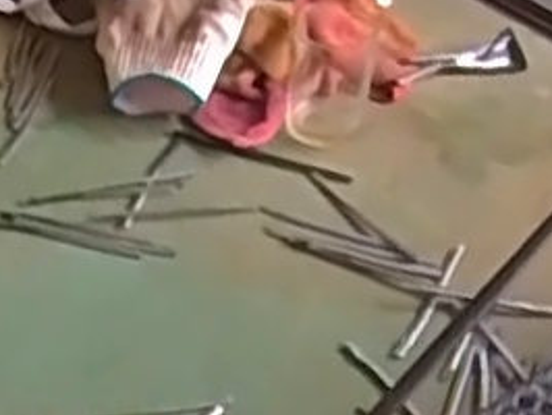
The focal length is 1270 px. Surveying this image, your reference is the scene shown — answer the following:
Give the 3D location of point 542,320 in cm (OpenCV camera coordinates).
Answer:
(15.0, 6.3, 72.3)

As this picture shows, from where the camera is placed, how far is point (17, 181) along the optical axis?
79.7cm

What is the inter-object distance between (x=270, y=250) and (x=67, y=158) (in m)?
0.157

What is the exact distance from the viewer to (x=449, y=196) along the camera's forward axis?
813 mm

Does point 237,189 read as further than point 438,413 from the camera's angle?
Yes

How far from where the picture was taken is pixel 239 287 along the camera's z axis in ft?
2.383

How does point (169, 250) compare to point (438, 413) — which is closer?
point (438, 413)

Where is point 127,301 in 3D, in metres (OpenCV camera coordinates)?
(-0.085, 0.054, 0.729)

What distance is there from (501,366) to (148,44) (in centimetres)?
32.0

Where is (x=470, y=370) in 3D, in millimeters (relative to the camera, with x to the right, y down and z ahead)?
(100, 84, 666)

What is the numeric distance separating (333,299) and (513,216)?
0.489 ft

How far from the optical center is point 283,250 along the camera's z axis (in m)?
0.758

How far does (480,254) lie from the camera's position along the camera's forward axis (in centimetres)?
76.3

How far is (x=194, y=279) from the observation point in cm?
72.9

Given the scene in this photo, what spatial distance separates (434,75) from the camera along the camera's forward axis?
916 mm

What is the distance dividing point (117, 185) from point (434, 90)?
244mm

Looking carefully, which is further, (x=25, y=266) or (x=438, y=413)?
(x=25, y=266)

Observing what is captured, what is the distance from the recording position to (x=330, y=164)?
819 mm

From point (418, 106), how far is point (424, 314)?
0.198m

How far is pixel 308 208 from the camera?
79.1 centimetres

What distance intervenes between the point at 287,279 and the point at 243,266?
2.6 centimetres
